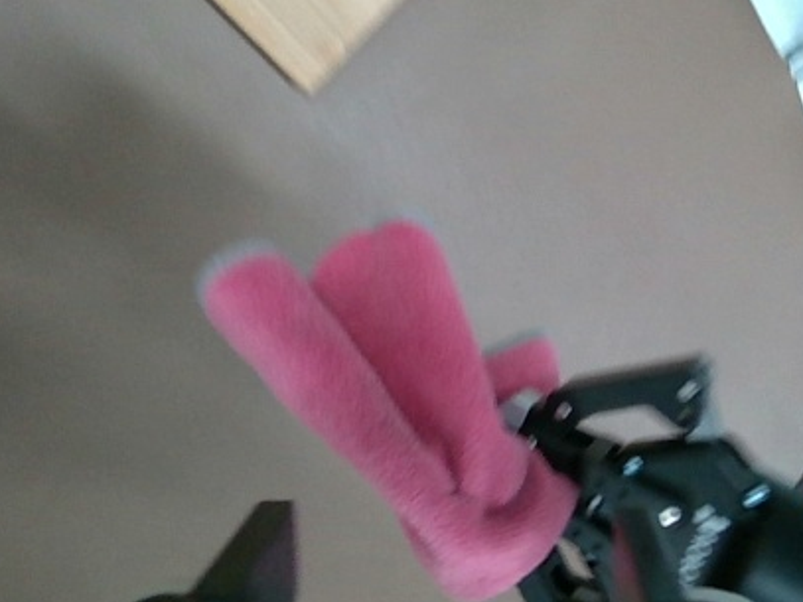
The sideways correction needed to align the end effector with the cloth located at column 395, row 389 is 21mm left.
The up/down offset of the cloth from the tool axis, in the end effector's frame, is 24mm up.
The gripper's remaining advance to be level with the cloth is 62mm.
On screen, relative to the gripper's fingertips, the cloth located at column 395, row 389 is higher.
